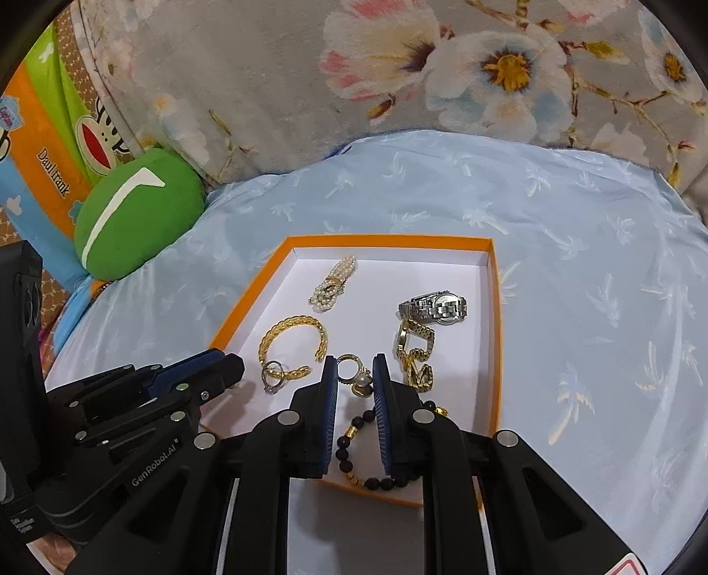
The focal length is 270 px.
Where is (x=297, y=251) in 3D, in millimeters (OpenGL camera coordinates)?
(-62, 40, -298)

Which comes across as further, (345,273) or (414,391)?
(345,273)

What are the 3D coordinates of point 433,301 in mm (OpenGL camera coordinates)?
(60, -11, -202)

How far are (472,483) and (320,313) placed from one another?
202 mm

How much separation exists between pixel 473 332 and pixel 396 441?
0.14 meters

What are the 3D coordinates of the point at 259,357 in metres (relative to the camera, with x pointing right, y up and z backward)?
(-0.078, -0.057, -0.211)

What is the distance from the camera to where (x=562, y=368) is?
0.486ft

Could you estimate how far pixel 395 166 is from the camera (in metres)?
0.34

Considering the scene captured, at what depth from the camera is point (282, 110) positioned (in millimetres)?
376

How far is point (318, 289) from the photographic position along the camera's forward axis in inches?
9.77

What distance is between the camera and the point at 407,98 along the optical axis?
32.5 cm

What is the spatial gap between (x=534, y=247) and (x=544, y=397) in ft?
0.51

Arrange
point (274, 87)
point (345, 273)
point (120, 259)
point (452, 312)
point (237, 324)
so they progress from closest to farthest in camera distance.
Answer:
point (452, 312) → point (237, 324) → point (345, 273) → point (274, 87) → point (120, 259)

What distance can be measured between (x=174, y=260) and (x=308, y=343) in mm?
335

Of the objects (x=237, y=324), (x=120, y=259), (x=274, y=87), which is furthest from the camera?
(x=120, y=259)

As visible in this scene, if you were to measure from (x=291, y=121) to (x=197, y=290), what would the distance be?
309mm

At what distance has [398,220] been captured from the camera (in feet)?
1.01

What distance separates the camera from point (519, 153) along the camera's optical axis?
284 mm

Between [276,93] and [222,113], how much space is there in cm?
11.8

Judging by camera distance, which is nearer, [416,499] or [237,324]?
[416,499]

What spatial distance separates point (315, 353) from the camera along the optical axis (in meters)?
0.21

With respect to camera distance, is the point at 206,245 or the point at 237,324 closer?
the point at 237,324

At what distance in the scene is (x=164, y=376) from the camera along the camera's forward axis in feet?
0.39
